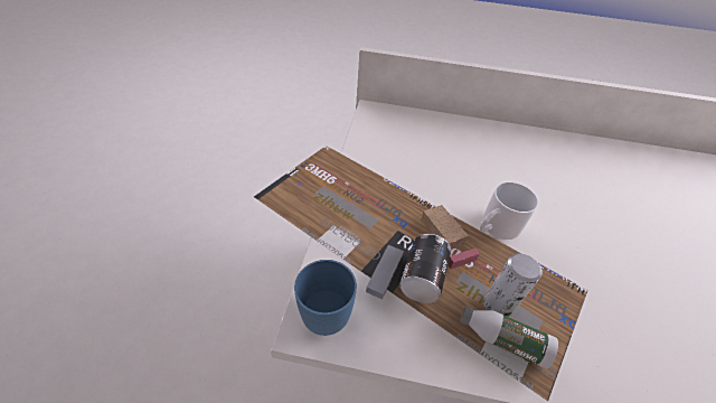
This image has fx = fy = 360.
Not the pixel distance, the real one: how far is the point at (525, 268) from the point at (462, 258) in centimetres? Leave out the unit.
15.1
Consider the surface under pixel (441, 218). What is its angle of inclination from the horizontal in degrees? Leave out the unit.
0
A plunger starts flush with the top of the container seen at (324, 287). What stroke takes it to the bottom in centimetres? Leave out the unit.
8.9
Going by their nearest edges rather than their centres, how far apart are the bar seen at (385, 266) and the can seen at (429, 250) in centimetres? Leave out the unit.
1.6
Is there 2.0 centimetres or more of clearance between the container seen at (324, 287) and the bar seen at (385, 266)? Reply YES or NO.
YES
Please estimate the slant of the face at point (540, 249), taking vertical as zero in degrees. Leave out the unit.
90
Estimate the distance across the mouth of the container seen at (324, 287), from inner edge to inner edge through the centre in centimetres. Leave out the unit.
9.3
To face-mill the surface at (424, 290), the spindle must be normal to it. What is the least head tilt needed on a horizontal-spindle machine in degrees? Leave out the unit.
0
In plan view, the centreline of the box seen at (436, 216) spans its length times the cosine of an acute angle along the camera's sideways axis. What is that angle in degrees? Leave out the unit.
64
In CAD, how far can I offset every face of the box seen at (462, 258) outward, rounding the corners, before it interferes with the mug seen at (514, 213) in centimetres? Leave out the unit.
4.4
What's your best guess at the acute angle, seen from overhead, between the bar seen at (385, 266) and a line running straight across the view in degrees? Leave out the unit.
65
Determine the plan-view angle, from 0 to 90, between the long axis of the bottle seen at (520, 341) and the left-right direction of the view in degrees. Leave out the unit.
26
